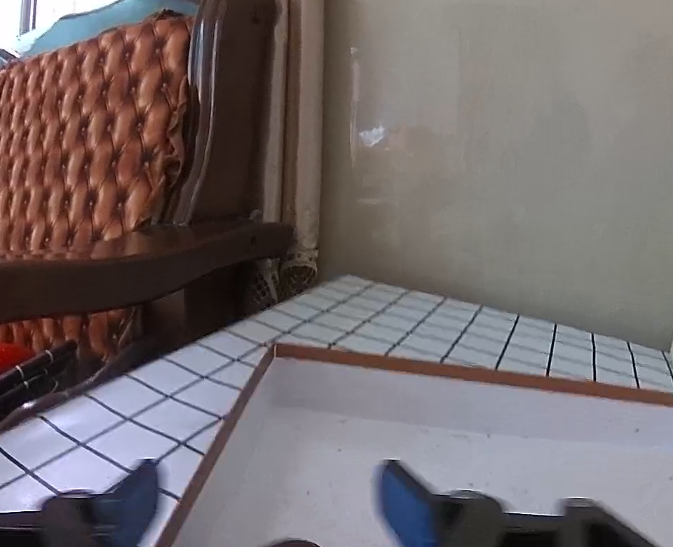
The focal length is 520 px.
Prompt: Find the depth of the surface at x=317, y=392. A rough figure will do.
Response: 33 cm

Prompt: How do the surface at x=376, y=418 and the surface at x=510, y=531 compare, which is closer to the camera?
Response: The surface at x=510, y=531

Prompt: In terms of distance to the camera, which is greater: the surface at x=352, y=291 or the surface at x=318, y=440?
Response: The surface at x=352, y=291

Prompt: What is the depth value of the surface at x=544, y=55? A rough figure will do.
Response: 58 cm

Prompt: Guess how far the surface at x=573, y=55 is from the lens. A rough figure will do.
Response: 56 cm

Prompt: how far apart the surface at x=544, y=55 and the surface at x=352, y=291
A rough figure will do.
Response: 39 cm

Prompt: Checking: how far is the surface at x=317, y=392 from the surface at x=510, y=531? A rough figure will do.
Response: 25 cm

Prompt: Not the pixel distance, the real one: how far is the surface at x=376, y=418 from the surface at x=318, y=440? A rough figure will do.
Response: 5 cm

